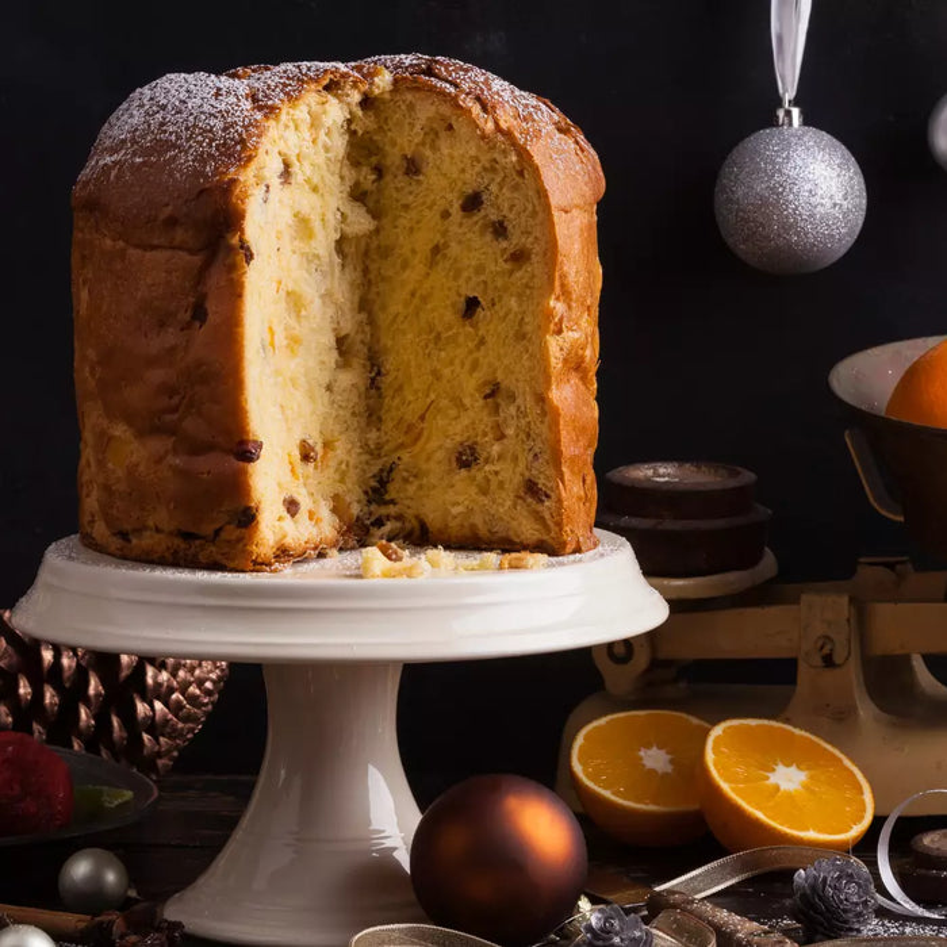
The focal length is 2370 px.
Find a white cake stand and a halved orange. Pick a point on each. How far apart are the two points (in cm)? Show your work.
White cake stand: at (328, 701), depth ≈ 95.3 cm
Halved orange: at (781, 788), depth ≈ 101.2 cm
Difference in the image plane ≈ 19.5 cm
Depth difference = 101.2 − 95.3 = 5.9 cm
Straight-line distance = √(difference in the image plane² + depth difference²) = √(19.5² + 5.9²) = 20.4 cm
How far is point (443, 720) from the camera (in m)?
1.254
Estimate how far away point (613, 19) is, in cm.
120.4
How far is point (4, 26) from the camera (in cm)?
123.1
